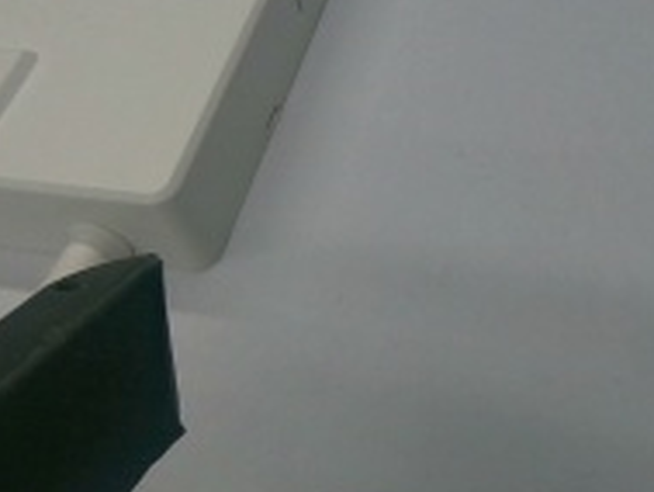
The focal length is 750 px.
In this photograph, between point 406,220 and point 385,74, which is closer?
point 406,220

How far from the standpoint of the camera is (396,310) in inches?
5.94

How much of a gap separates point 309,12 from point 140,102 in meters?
0.057

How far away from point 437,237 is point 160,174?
5.6 cm

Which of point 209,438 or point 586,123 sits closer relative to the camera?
point 209,438

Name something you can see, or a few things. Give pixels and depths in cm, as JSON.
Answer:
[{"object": "power strip", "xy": [98, 25], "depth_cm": 17.6}]

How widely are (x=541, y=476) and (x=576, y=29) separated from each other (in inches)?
4.49

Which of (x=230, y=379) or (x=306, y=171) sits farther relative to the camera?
(x=306, y=171)

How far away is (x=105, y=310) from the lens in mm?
81

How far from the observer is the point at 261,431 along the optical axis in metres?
0.143

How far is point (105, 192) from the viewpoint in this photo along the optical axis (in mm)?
150

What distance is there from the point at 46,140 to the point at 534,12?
119 millimetres

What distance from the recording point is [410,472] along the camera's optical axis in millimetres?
133

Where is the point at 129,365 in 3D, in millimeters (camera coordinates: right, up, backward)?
(-20, -13, -85)

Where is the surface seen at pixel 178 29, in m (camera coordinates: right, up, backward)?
(-0.031, 0.047, -0.171)

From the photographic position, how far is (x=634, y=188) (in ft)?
0.506

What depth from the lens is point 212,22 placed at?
0.170 meters

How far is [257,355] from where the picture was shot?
0.498ft
